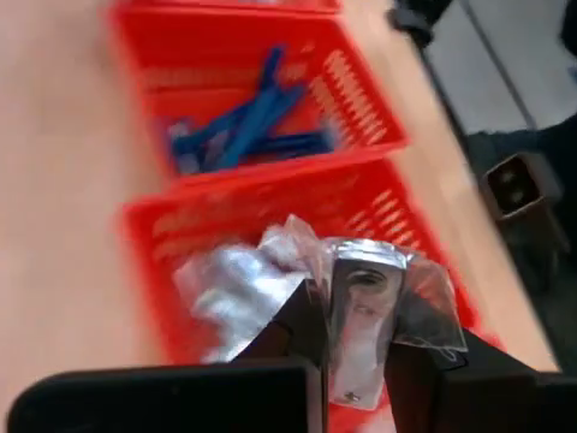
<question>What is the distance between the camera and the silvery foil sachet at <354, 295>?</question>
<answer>0.077 meters</answer>
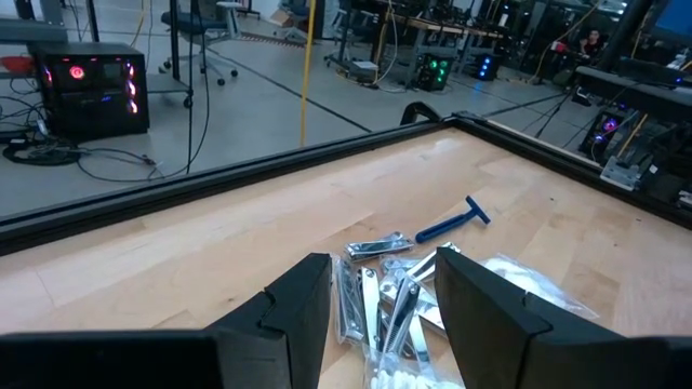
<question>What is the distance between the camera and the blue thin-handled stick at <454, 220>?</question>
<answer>0.395 meters</answer>
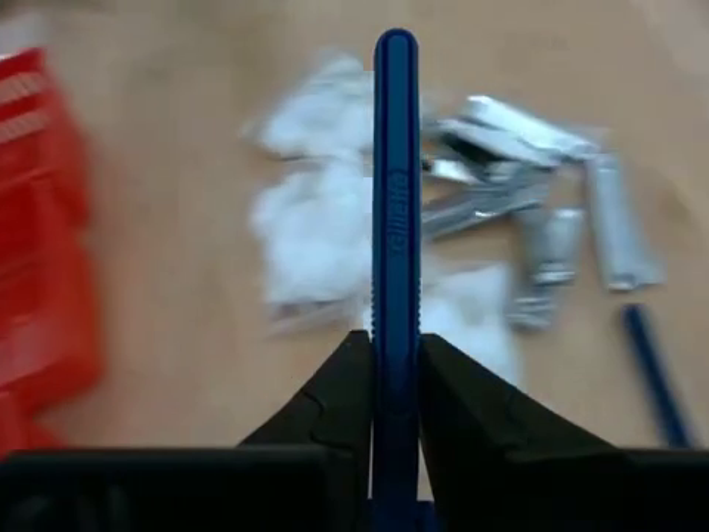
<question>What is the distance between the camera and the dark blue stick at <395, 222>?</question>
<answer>0.098 meters</answer>
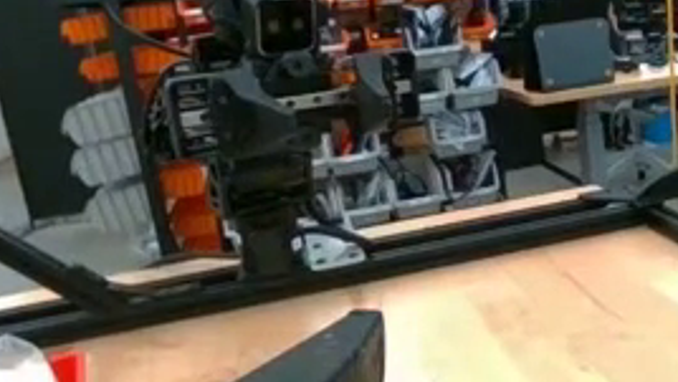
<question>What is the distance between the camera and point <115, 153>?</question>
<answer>2.903 meters</answer>
